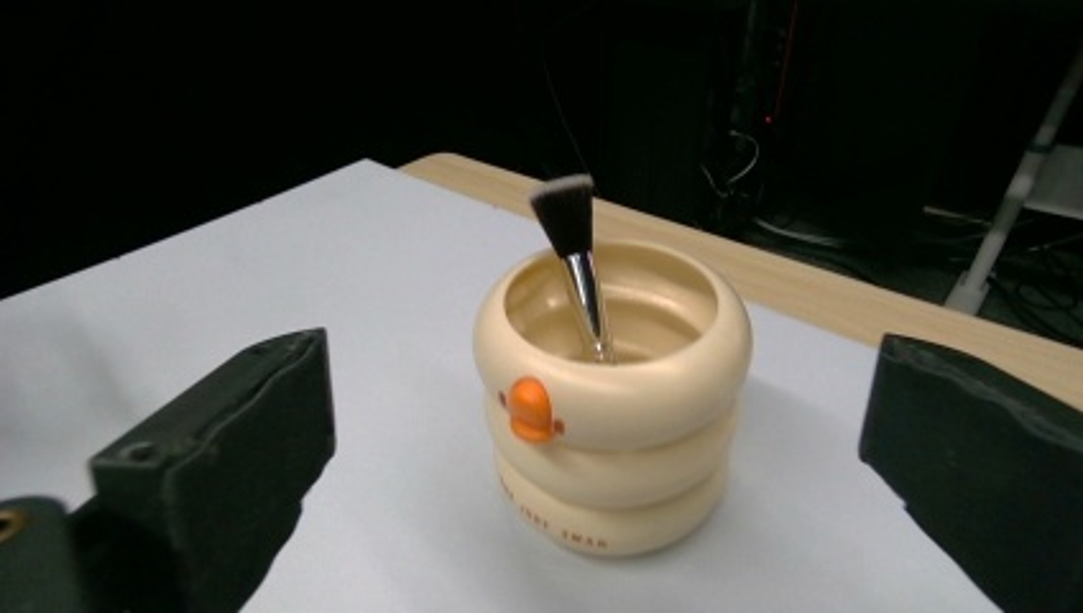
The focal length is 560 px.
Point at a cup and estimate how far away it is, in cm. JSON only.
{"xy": [611, 432], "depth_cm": 17.4}
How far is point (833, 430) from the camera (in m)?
0.268
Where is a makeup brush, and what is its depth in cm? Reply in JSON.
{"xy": [563, 197], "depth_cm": 21.5}
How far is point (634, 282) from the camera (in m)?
0.244
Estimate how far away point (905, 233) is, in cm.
130.5
